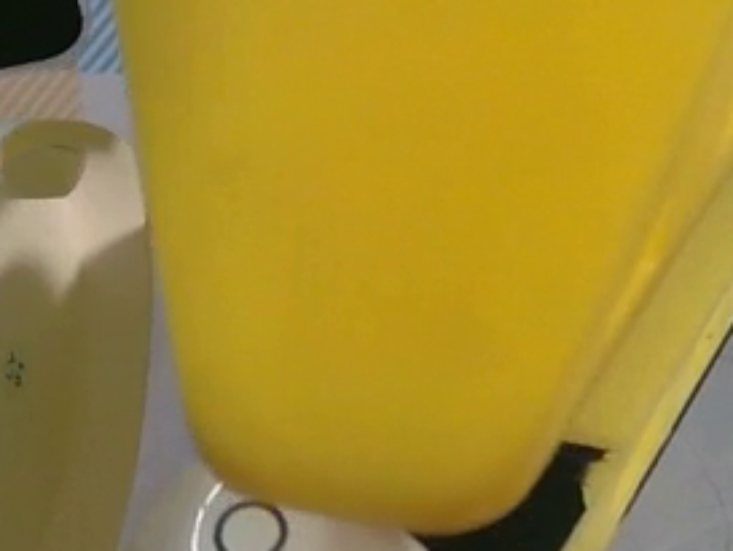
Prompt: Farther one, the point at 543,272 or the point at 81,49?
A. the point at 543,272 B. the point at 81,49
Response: B. the point at 81,49

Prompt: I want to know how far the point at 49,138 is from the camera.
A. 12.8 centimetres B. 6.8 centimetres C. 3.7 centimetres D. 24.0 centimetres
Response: B. 6.8 centimetres

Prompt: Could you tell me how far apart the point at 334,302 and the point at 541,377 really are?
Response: 0.9 centimetres

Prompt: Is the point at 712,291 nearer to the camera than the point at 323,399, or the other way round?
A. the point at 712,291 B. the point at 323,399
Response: B. the point at 323,399

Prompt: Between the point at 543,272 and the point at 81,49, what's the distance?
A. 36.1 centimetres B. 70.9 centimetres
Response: B. 70.9 centimetres

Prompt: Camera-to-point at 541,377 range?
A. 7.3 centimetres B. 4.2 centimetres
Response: B. 4.2 centimetres

